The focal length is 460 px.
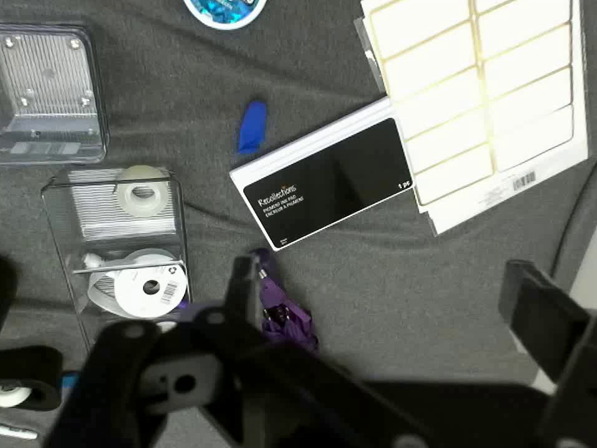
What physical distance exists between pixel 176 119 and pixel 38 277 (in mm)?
260

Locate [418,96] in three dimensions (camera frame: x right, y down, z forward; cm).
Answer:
(12.6, -13.4, 47.8)

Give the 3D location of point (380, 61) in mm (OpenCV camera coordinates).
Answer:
(81, -160, 450)

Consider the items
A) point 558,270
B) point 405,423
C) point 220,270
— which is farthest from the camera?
point 558,270

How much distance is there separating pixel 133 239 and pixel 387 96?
31.9cm

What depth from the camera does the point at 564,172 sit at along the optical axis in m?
0.579

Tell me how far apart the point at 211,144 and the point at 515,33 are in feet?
1.082

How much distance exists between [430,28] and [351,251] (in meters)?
0.271

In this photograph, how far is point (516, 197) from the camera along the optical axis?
1.921ft

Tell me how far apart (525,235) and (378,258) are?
21.3 centimetres

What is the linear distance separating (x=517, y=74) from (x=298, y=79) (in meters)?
0.239

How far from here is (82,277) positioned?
0.541 meters

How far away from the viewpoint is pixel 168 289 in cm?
53.3

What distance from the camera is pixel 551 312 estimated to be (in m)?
0.131

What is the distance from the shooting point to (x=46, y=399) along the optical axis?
57.1 centimetres

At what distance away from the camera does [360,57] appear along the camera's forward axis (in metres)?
0.446

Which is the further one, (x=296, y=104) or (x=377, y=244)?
(x=377, y=244)

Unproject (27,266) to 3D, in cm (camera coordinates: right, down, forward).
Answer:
(-30.9, 4.8, 52.4)

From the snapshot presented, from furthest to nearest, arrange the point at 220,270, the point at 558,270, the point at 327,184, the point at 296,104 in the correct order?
the point at 558,270 > the point at 220,270 > the point at 327,184 > the point at 296,104

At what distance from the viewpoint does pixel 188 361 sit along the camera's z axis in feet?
0.364

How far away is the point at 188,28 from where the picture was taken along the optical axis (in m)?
0.409

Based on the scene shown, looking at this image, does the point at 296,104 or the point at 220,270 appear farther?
the point at 220,270

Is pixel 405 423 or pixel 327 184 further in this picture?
pixel 327 184
